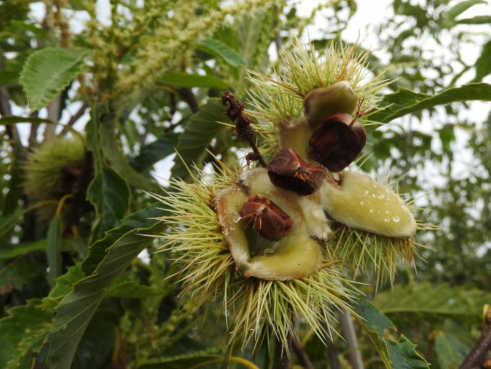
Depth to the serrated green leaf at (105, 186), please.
342 mm
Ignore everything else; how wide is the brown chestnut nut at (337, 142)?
21 mm
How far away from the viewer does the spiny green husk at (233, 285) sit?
259 mm
